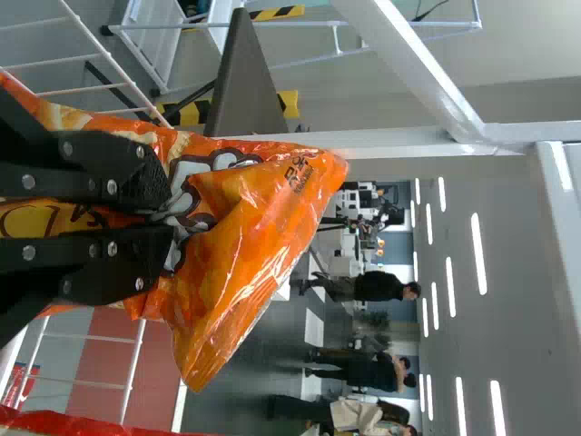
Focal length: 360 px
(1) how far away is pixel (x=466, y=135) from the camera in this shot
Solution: The depth is 8.5 in.
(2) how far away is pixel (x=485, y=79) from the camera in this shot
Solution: The depth is 63.8 in.
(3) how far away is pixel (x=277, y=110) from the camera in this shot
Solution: The depth is 61.1 in.
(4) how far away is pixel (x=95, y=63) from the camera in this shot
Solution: The depth is 59.6 in.
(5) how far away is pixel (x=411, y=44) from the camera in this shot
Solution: The depth is 6.5 in.
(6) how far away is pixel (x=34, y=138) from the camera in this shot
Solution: The depth is 3.9 in.
